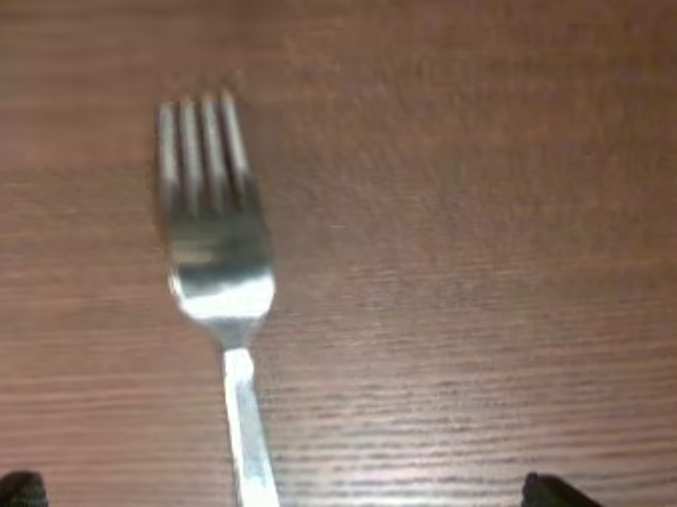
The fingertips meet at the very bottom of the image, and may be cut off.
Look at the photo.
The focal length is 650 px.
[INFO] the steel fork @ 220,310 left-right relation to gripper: left
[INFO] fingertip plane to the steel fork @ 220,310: 0.084 meters
